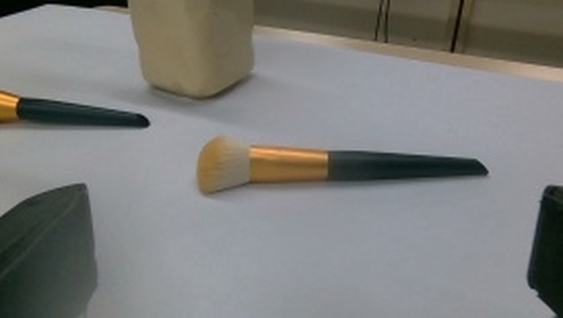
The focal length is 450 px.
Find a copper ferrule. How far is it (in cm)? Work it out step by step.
Pixel: (277, 164)
Endpoints: (250, 164), (326, 164)
Size in the image = 326 - 250 = 76 px
Actual size ≈ 4.5 cm
Depth = focal length · actual size / size in the image = 450 · 4.5 / 76 = 26.6 cm
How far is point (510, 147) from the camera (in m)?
0.298
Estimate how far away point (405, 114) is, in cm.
34.2
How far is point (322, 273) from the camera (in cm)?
20.9
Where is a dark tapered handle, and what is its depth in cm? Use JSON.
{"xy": [38, 110], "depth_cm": 33.7}
